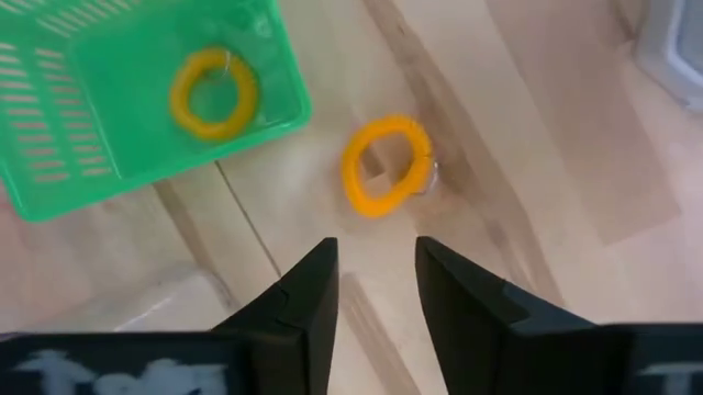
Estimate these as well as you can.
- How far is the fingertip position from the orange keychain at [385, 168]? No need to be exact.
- I'd put it at 10cm.
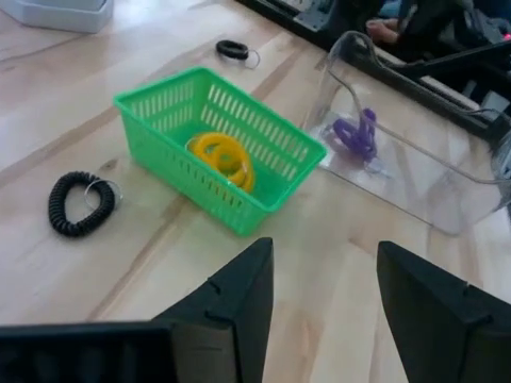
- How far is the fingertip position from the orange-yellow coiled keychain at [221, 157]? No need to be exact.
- I'd put it at 24cm.
